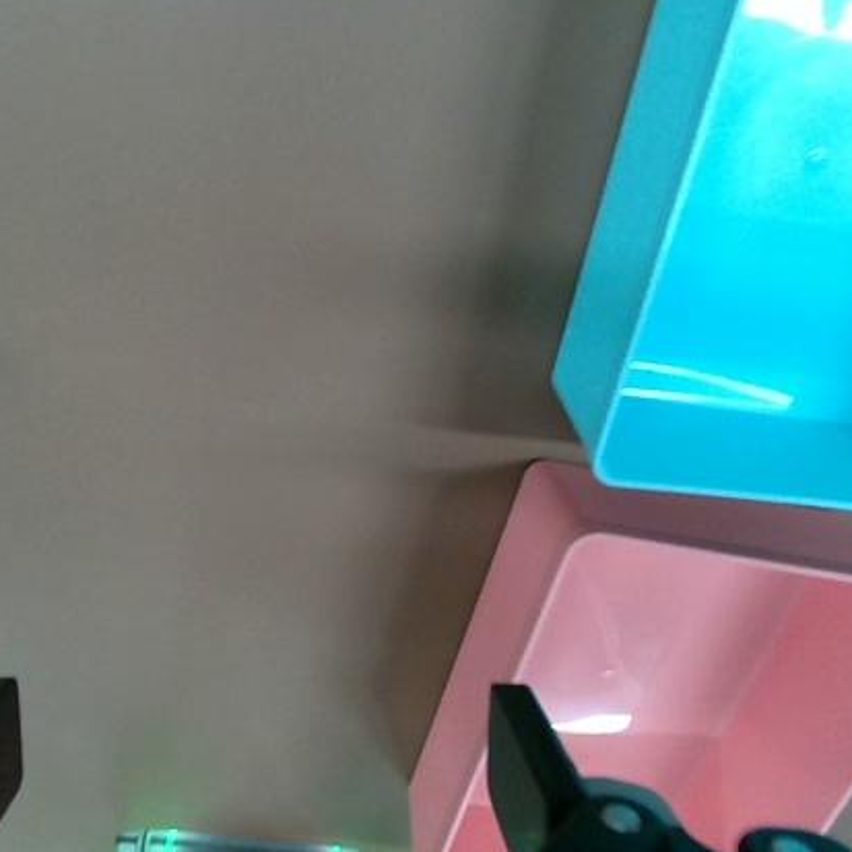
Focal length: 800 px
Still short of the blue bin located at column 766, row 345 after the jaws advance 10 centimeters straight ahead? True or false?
True.
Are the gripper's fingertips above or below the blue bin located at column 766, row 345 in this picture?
Below.
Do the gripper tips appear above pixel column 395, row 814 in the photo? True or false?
True.
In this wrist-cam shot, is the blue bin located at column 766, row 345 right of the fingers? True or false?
True.
